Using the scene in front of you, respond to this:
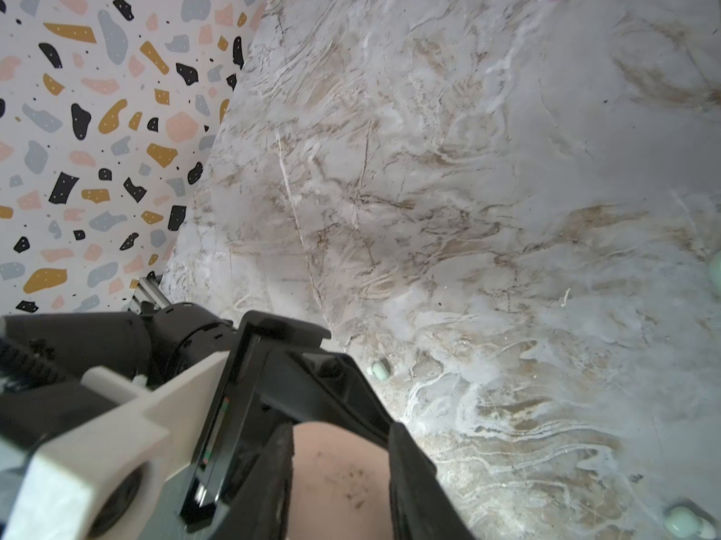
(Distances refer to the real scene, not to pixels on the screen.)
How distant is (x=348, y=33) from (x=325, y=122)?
5.21 inches

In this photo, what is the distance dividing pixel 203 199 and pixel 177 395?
54.0 cm

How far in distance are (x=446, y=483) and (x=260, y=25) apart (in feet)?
2.42

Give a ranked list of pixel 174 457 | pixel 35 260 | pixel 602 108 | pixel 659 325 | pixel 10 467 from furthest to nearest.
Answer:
pixel 35 260 → pixel 602 108 → pixel 659 325 → pixel 174 457 → pixel 10 467

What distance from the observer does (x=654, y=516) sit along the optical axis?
0.26 meters

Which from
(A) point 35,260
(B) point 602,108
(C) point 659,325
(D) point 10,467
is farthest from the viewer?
(A) point 35,260

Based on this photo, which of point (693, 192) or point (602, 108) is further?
point (602, 108)

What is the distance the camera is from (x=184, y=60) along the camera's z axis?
544 mm

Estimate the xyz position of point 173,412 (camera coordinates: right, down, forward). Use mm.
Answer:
(-74, 53, 115)

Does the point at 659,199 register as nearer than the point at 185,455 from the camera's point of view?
No

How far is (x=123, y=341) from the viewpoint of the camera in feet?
0.58

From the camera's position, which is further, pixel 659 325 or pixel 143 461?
pixel 659 325

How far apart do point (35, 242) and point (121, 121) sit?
0.793 ft

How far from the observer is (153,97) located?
0.53 metres

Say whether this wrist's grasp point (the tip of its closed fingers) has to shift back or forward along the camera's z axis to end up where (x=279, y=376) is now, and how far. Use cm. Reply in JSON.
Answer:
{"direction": "forward", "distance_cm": 4.1}

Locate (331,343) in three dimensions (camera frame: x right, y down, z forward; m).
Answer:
(-0.040, 0.093, 0.408)

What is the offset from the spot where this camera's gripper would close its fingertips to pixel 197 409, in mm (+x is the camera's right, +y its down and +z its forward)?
(-68, 11, 40)

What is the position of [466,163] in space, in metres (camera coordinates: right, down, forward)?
(0.121, -0.116, 0.359)

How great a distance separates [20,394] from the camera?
8.2 cm

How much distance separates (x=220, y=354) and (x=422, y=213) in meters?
0.29

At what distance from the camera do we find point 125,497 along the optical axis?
8.6 cm

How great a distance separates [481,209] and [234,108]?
492 millimetres

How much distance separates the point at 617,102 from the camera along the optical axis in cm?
30.4

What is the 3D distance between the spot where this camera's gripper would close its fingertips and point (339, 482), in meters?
0.01

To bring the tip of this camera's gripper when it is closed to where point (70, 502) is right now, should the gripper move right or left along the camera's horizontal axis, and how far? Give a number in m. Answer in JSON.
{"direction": "left", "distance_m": 0.063}

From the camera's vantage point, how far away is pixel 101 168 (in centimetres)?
50.9

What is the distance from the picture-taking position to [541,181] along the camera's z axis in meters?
0.32
